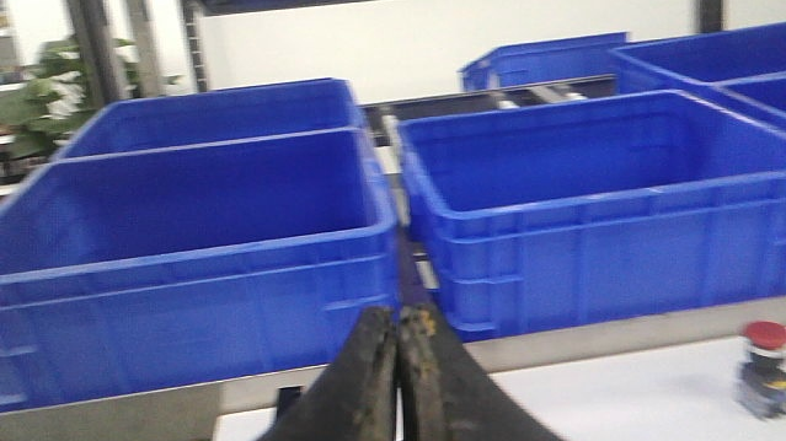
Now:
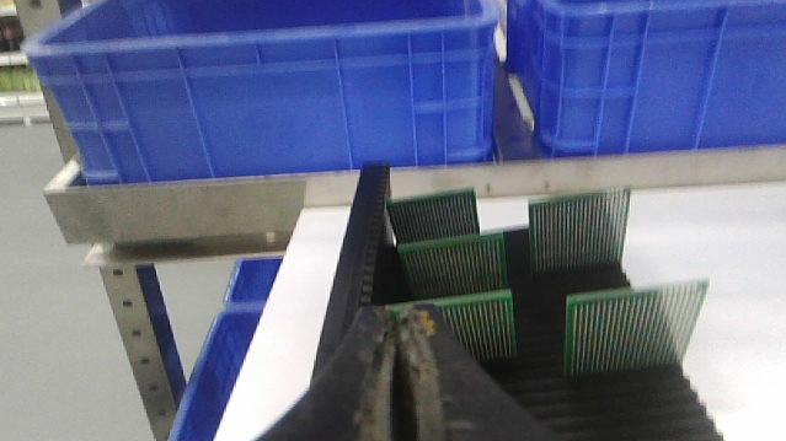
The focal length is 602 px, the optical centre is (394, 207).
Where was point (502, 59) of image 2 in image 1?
[410, 227]
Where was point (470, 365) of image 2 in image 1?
on the gripper
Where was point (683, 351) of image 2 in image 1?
out of view
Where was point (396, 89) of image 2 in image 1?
[306, 292]
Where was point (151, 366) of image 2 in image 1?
out of view
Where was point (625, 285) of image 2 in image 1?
out of view
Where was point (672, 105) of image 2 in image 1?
[556, 285]
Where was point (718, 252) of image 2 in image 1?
[612, 433]
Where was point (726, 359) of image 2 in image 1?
out of view
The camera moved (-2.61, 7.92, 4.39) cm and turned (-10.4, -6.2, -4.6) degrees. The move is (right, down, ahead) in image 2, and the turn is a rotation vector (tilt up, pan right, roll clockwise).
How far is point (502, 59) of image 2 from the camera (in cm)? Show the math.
Same point in image 1: (410, 227)
Lens distortion: small
Corrected for the turn = (410, 227) rotated by (10.4, 6.2, 4.6) degrees = (479, 121)
Shift in y = 121 - 59 = 62 px
Pixels from centre = 121 - 207 = -86 px
Depth = (focal length × move down - pixels from centre × move ahead) / shift = (602 × 7.92 - (-86) × 4.39) / 62 = (4767.84 - (-377.54)) / 62 = 5145.38 / 62 = 83.0 cm
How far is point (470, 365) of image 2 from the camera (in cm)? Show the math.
Same point in image 1: it moves with the camera, so can't triangulate
Estimated depth ≈ 9.5 cm
